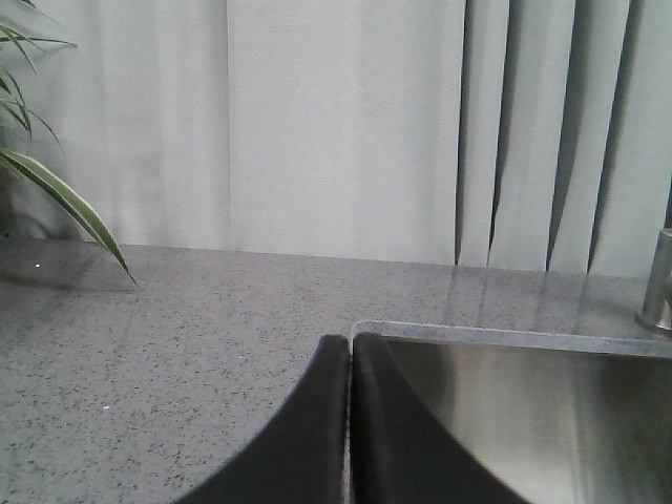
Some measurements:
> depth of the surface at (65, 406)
32.8 centimetres
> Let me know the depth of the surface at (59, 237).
64.5 centimetres
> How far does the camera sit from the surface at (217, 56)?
58.2 centimetres
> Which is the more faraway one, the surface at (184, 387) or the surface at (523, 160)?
The surface at (523, 160)
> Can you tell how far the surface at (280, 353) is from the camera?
40.3 centimetres
